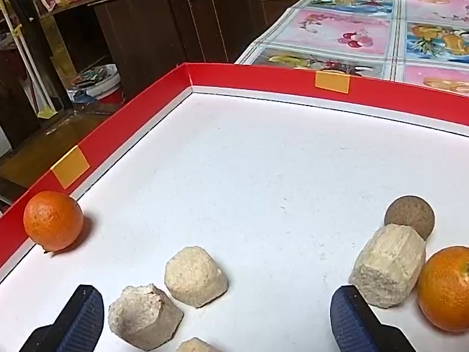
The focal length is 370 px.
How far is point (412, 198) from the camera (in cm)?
14.5
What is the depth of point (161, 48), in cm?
146.7
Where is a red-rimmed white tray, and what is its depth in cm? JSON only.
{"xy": [276, 171], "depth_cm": 20.8}
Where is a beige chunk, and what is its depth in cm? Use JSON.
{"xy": [143, 316], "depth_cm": 13.0}
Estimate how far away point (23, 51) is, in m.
1.631
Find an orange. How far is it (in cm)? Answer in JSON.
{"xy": [456, 282], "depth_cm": 10.4}
